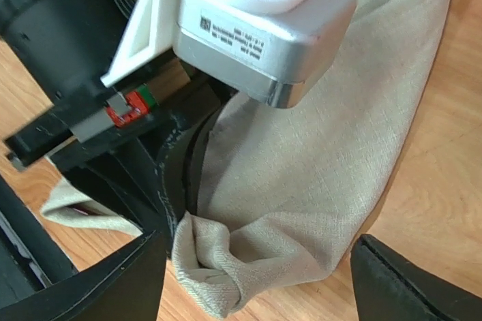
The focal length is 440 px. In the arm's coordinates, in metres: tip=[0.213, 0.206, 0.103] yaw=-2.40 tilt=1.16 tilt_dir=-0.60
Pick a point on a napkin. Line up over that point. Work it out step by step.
Napkin: at (235, 272)
Spot straight below the gripper: (334, 260)
Offset right in the picture ≈ -0.024 m
Offset up in the picture ≈ -0.007 m
Picture right, in the arm's axes = (cos(yaw), sin(yaw)) = (cos(-2.40), sin(-2.40)) = (-0.737, -0.675)
Picture up, in the arm's axes = (-sin(yaw), cos(yaw)) = (0.675, -0.737)
Move = offset right · picture right + offset up · picture up = -0.024 · (-0.737, -0.675) + (-0.007) · (0.675, -0.737) = (0.013, 0.021) m
Target = tip + move = (0.213, 0.206) + (0.013, 0.021) = (0.226, 0.227) m
Length of the move = √(0.013² + 0.021²) = 0.025 m
Already lined up (within 0.02 m)? 0.025 ≥ 0.02, so no
